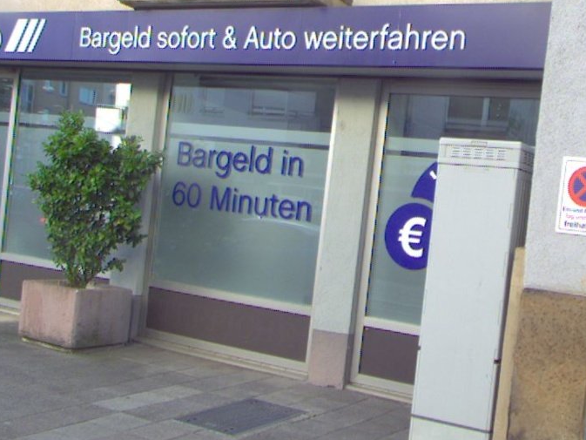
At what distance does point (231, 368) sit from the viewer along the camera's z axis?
7.37 metres

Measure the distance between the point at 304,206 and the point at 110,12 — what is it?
283cm

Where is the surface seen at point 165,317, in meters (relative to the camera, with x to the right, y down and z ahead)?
(-1.16, 0.86, 7.96)

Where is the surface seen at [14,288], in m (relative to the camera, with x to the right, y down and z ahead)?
(-2.83, 0.68, 9.04)

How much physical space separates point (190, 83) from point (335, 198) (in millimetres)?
2210

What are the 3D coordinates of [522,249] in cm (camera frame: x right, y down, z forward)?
(133, 17, 489)

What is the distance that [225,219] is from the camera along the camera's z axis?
7786 mm

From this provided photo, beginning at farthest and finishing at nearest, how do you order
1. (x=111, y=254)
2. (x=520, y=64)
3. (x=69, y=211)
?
1. (x=111, y=254)
2. (x=69, y=211)
3. (x=520, y=64)

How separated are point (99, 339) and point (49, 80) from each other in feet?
12.8

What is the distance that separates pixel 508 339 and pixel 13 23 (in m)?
5.89

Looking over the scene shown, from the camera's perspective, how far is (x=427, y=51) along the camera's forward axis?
609 centimetres

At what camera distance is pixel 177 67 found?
7584mm

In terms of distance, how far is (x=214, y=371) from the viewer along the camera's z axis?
7.19m

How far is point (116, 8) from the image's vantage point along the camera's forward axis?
844cm

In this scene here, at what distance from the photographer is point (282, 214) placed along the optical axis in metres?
7.32

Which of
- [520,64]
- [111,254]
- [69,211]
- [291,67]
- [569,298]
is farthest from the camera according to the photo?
[111,254]

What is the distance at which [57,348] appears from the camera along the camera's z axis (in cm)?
738

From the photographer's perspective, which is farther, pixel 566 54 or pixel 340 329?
pixel 340 329

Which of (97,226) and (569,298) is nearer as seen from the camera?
(569,298)

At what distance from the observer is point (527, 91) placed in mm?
6236

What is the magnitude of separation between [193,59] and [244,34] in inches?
20.1

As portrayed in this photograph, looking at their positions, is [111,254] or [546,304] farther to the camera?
[111,254]

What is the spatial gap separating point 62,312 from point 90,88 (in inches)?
157
